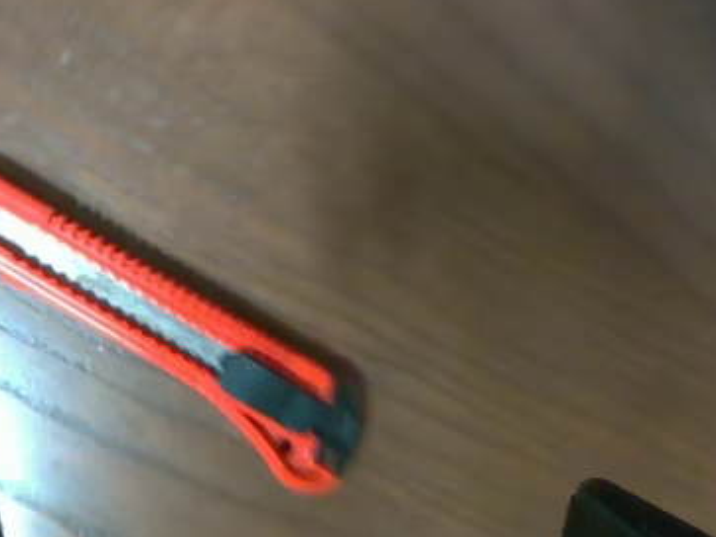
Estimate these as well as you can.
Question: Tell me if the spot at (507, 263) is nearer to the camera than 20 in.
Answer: yes

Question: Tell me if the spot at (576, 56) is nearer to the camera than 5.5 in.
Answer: no

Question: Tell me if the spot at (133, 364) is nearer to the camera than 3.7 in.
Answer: no

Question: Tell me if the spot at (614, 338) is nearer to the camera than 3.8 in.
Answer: no

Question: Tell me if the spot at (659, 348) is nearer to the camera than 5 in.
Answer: no

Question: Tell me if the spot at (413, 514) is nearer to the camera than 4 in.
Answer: no

